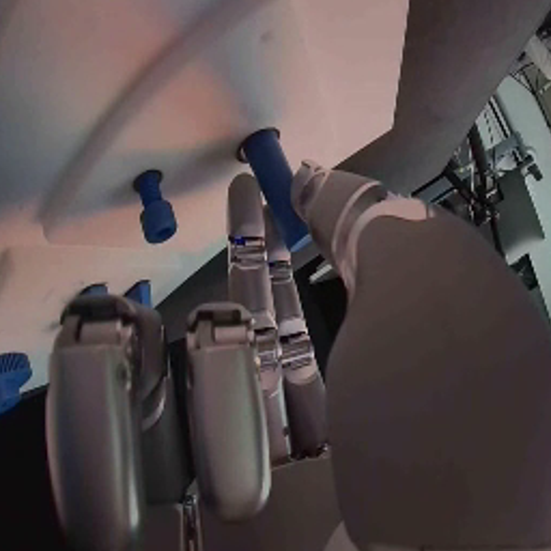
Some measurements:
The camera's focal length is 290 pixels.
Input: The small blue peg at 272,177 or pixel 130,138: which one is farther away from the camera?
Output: the small blue peg at 272,177
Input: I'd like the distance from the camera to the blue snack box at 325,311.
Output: The camera can't see the blue snack box from here.
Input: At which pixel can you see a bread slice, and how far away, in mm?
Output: I can't tell, because I don't see any bread slice.
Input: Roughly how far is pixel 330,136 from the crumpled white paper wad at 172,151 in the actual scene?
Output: I don't see the crumpled white paper wad anywhere in the frame.
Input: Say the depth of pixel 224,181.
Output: 158 mm
